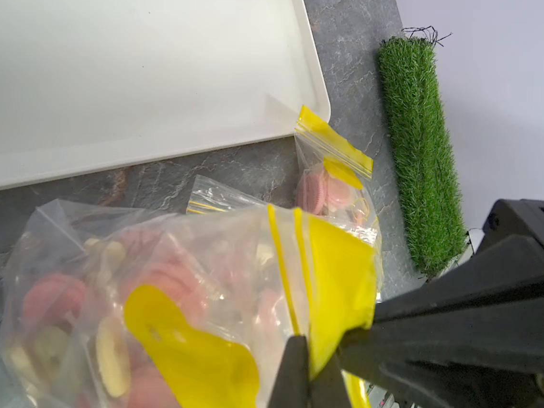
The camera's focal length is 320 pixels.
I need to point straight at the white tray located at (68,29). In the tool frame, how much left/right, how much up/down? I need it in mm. Aligning the claw with the white tray located at (68,29) in the end effector's frame takes 156 mm to the left and 69 mm up.
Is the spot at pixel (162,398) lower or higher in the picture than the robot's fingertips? The spot at pixel (162,398) is lower in the picture.
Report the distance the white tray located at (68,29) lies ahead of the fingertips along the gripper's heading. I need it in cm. 17.2 cm in the pointing direction.
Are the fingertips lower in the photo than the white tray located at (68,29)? Yes.
